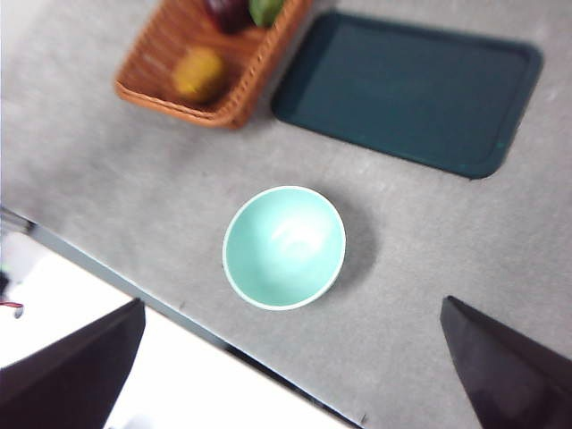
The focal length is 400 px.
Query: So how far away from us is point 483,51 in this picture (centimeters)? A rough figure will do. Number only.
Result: 44
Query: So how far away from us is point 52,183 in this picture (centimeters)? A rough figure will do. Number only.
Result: 56
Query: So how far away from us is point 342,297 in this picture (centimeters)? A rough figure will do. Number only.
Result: 40
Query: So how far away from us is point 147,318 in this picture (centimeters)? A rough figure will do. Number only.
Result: 45
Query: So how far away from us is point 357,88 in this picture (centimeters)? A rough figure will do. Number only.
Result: 47
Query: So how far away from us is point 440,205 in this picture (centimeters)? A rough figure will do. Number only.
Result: 40
